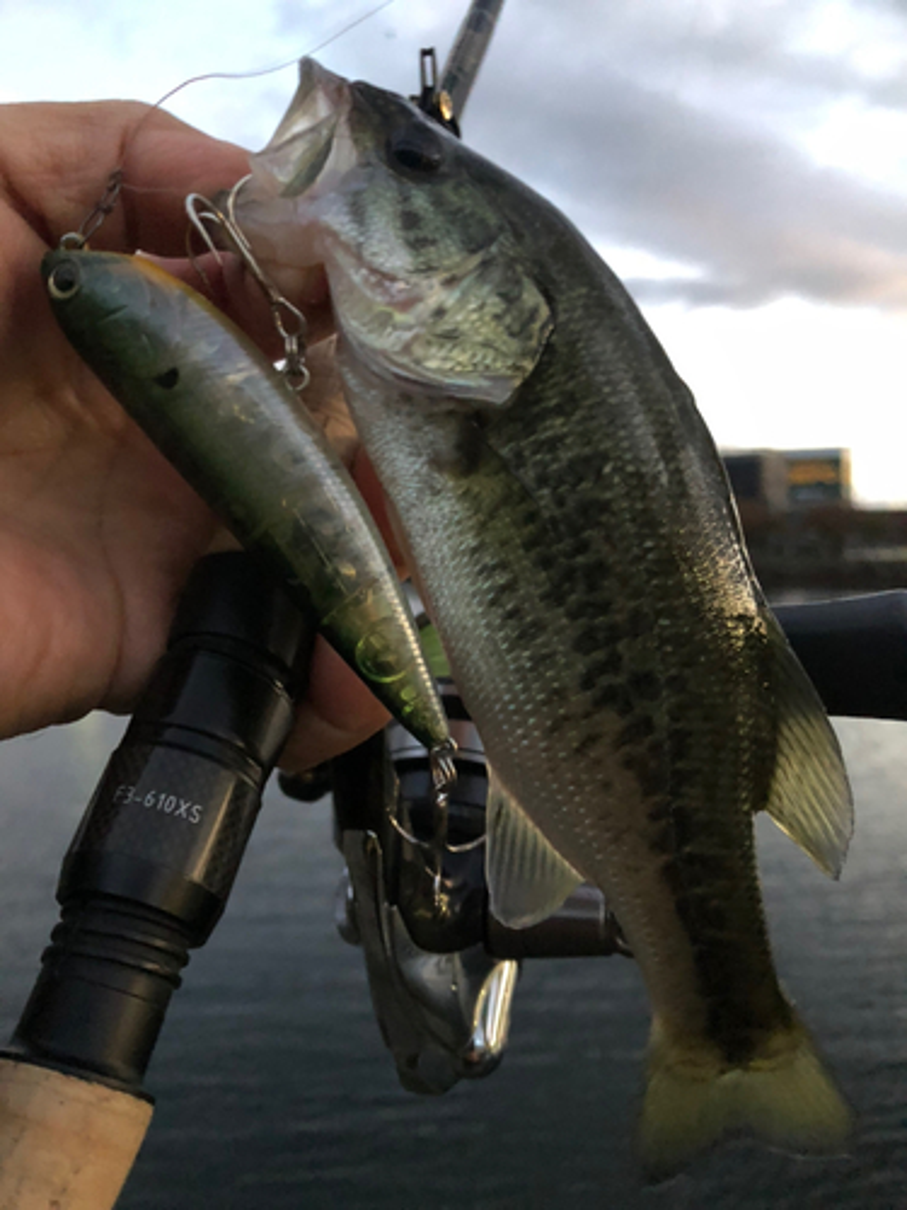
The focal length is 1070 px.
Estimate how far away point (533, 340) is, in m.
0.183
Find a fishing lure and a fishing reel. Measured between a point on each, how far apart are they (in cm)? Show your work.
Fishing lure: pixel (252, 465), depth ~ 16.4 cm
Fishing reel: pixel (436, 899), depth ~ 24.8 cm
Gap across the image ~ 9.3 cm
Depth gap = 24.8 - 16.4 = 8.4 cm
Total distance = sqrt(gap across the image**2 + depth gap**2) = sqrt(9.3**2 + 8.4**2) = 12.5 cm
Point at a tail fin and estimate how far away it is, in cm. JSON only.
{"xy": [738, 1102], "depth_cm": 18.2}
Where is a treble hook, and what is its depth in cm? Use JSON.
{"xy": [247, 257], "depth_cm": 17.1}
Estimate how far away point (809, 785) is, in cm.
18.4
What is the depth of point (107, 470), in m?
0.223
